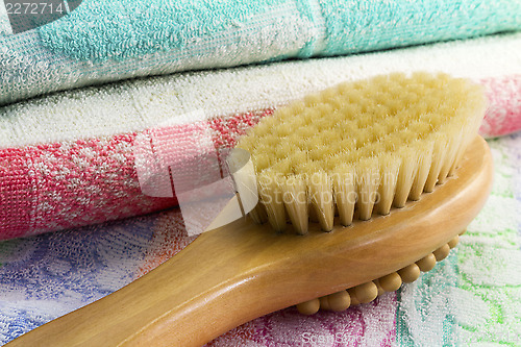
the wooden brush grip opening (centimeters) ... 8.1
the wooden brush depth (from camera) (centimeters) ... 28.4
